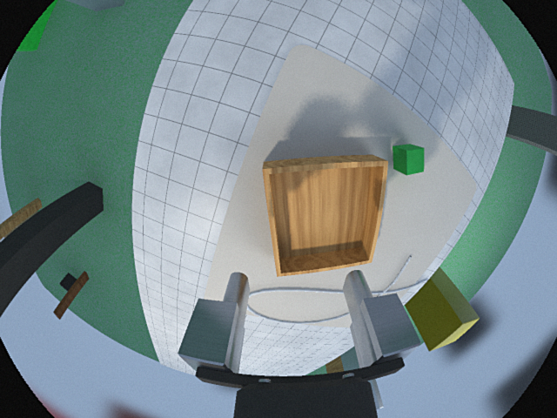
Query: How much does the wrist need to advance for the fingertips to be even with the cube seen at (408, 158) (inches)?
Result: 2.6in more.
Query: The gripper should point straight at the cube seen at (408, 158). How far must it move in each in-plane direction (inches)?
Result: 4.3in right and 3.1in up, then it's aligned.
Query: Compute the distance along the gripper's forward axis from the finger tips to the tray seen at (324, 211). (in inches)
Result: Close to 3.4in.
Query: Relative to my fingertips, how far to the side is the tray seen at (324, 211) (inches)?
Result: Looks like 1.3in right.
